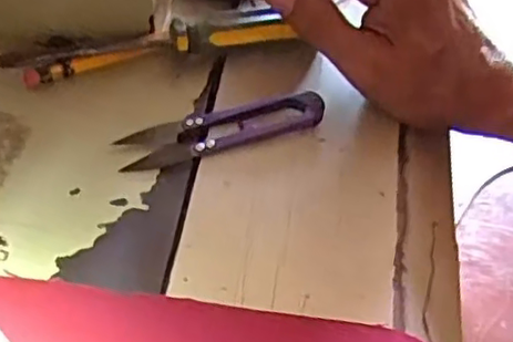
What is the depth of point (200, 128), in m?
0.331
